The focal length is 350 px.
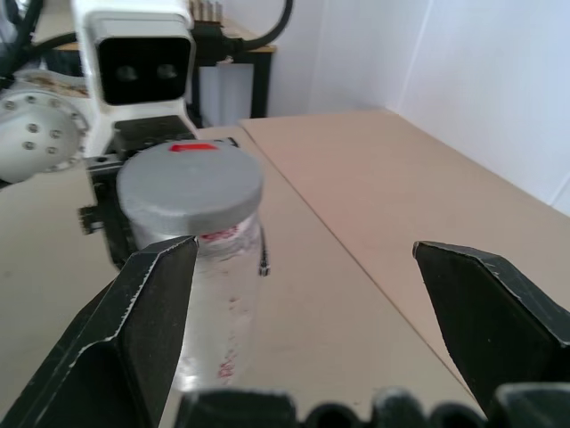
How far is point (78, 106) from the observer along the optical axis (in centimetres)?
22.6

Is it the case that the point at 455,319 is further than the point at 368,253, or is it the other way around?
the point at 368,253

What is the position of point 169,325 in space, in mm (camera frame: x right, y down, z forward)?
(-25, 25, 78)

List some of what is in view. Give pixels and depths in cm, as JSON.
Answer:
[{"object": "lid", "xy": [188, 183], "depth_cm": 12.5}]

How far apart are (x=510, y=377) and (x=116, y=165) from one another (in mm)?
168

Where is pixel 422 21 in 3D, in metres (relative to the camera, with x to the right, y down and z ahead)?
(0.289, -0.392, 0.714)

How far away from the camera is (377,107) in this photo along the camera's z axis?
0.849 m

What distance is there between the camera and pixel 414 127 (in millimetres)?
813

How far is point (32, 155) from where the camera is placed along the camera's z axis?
0.223 m

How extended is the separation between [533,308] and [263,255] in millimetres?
111

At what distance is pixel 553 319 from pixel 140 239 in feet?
0.397

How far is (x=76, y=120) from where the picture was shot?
228 mm

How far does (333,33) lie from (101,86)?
0.904 meters

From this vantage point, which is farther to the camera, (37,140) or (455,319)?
(37,140)

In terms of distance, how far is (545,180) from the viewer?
55.2cm

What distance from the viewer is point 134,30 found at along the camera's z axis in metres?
0.145

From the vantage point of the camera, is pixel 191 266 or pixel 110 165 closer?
pixel 191 266

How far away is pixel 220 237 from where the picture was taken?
12.4 centimetres
